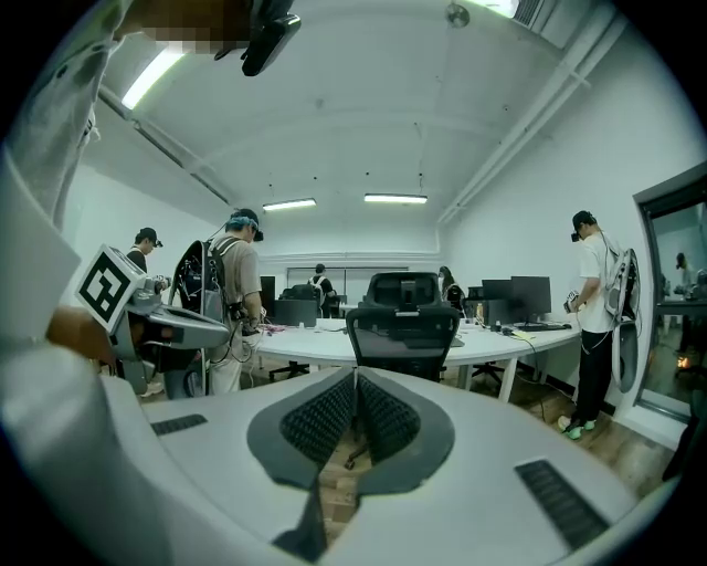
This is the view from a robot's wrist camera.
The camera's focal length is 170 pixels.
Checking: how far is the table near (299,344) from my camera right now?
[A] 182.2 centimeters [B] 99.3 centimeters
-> B
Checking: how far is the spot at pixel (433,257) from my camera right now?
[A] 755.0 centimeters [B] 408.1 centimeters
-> B
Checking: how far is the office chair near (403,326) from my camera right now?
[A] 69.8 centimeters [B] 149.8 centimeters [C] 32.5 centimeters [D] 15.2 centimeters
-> A
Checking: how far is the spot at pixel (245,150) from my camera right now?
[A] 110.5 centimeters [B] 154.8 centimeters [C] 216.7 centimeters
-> C
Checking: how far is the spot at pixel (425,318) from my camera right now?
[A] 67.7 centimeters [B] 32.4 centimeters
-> A
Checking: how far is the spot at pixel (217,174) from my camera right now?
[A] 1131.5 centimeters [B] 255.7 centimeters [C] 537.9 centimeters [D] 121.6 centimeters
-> B
